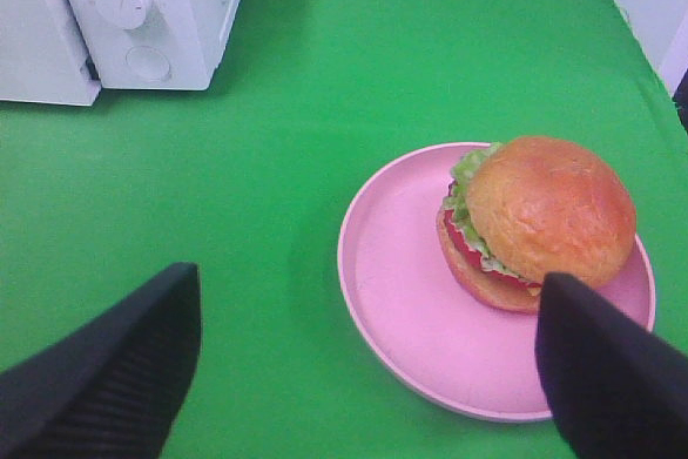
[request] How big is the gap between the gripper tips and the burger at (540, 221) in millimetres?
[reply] 227 mm.
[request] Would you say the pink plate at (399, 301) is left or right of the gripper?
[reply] Right.
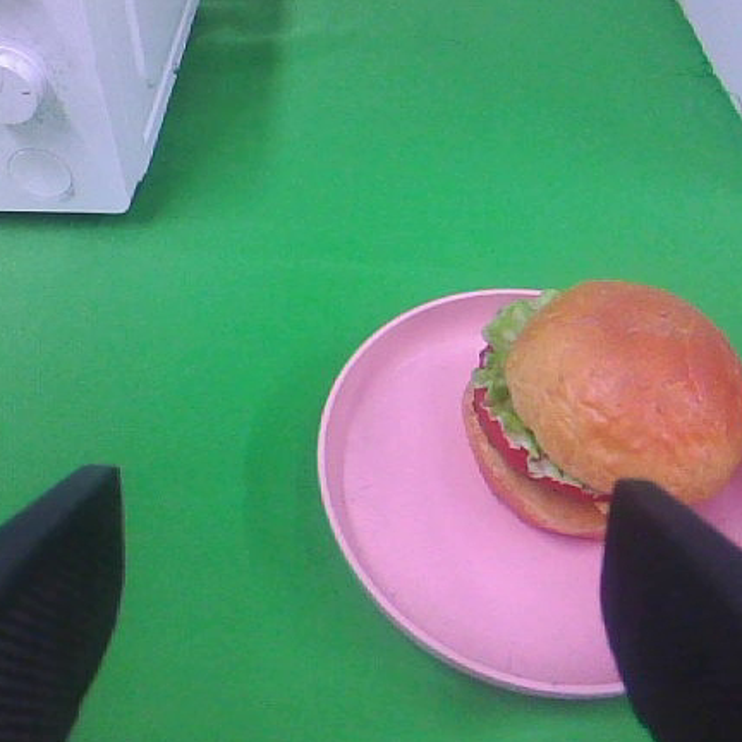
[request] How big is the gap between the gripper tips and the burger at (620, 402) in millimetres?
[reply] 228 mm.
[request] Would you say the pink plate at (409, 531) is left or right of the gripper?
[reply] Right.
